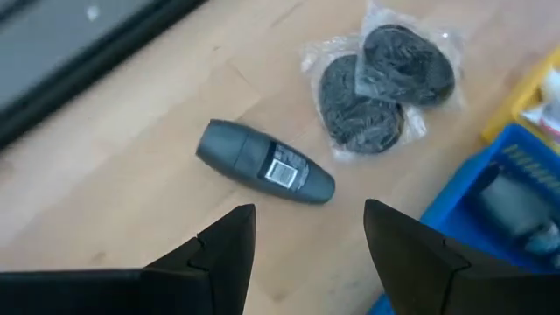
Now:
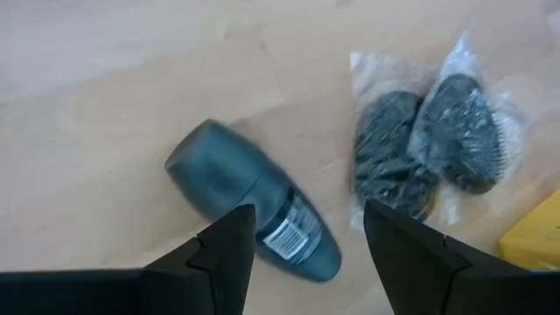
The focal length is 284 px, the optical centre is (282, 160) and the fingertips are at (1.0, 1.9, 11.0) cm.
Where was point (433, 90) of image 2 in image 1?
[361, 46]
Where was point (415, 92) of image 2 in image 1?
[351, 53]
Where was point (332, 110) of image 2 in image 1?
[295, 90]
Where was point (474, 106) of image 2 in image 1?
[405, 41]
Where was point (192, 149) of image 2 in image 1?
[206, 137]
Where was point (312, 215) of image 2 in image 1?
[296, 155]
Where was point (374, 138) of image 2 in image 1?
[331, 95]
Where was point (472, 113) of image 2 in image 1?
[405, 47]
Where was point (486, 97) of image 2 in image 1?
[414, 32]
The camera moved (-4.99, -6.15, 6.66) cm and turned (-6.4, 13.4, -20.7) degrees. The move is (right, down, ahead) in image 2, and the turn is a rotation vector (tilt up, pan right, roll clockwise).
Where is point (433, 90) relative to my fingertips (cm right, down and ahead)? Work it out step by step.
In image 1: (361, 46)
Lens distortion: small
With the camera's turn undone = (361, 46) rotated by (6.4, -13.4, 20.7) degrees = (336, 39)
Parallax in x = 336 − 433 = -97 px
Pixels from centre = 336 − 282 = 54 px
Depth = (focal length × move right − pixels from centre × move ahead) ÷ parallax = (284 × (-4.99) − 54 × 6.66) ÷ (-97) = (-1417.16 − 359.64) ÷ (-97) = -1776.8 ÷ (-97) = 18.3 cm
Right of the camera = (x − centre x) × depth ÷ focal length = (433 − 282) × 18.3 ÷ 284 = 9.7 cm
Down from the camera = (y − centre y) × depth ÷ focal length = (90 − 160) × 18.3 ÷ 284 = -4.5 cm
Offset = (right, down, depth) − fingertips = (9.7, -4.5, 18.3) − (1.0, 1.9, 11.0) = (8.7, -6.4, 7.3) cm
Would the fingertips close on that exact spot? no
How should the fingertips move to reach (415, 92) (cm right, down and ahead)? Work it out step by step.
In image 1: (351, 53)
Lens distortion: small
With the camera's turn undone = (351, 53) rotated by (6.4, -13.4, 20.7) degrees = (325, 41)
Parallax in x = 325 − 415 = -90 px
Pixels from centre = 325 − 282 = 43 px
Depth = (focal length × move right − pixels from centre × move ahead) ÷ parallax = (284 × (-4.99) − 43 × 6.66) ÷ (-90) = (-1417.16 − 286.38) ÷ (-90) = -1703.54 ÷ (-90) = 18.9 cm
Right of the camera = (x − centre x) × depth ÷ focal length = (415 − 282) × 18.9 ÷ 284 = 8.9 cm
Down from the camera = (y − centre y) × depth ÷ focal length = (92 − 160) × 18.9 ÷ 284 = -4.5 cm
Offset = (right, down, depth) − fingertips = (8.9, -4.5, 18.9) − (1.0, 1.9, 11.0) = (7.9, -6.4, 7.9) cm
Would the fingertips close on that exact spot? no
